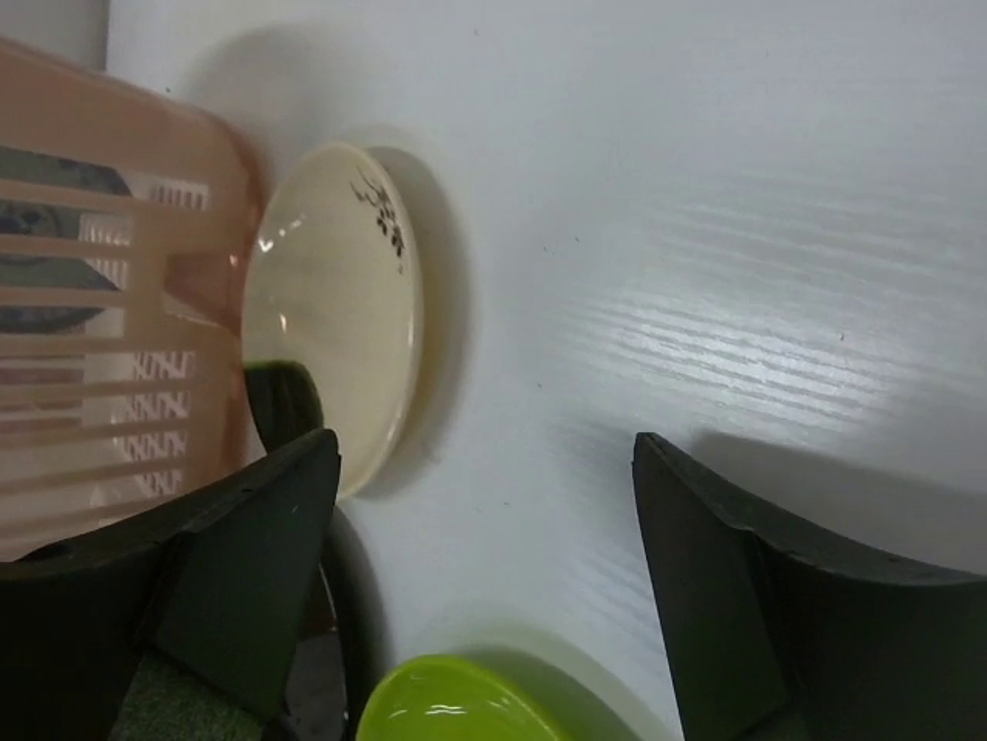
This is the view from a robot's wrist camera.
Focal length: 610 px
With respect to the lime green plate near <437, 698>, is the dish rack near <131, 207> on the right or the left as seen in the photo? left
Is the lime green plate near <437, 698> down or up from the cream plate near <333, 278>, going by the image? down
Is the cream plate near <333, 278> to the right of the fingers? no
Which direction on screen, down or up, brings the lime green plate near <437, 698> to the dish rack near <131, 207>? up
